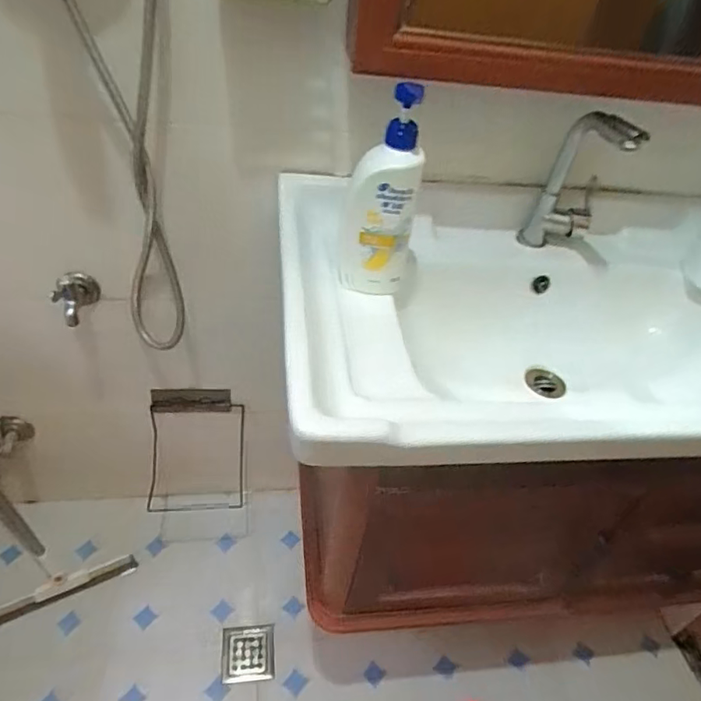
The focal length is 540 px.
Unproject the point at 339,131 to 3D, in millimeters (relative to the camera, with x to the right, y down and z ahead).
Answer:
(-17, -324, 805)

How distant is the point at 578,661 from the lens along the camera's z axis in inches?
44.31

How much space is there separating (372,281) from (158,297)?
0.41 metres

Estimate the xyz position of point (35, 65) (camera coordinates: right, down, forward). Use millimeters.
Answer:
(-374, -339, 646)

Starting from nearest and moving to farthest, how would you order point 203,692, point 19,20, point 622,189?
point 19,20 < point 622,189 < point 203,692

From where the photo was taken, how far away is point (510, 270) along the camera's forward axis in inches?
33.44

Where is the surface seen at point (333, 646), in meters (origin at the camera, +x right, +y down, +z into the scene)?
(-0.033, 0.592, 1.088)

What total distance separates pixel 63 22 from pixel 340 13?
12.57 inches

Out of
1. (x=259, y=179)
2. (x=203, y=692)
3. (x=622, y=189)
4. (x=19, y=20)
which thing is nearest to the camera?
(x=19, y=20)

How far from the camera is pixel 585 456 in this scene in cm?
55.0

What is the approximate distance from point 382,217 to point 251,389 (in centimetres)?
56.8

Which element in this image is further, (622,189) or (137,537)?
(137,537)

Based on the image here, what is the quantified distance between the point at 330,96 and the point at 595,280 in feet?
1.61

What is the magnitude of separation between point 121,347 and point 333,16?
0.65 meters

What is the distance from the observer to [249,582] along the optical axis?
1167 mm

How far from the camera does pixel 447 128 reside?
0.74 metres

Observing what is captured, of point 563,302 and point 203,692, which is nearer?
point 563,302

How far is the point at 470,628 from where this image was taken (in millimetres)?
1109

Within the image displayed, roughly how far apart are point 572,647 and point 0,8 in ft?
4.65

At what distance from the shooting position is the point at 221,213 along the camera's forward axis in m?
0.89

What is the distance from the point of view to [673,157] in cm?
87.1

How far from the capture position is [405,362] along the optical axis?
2.449 feet
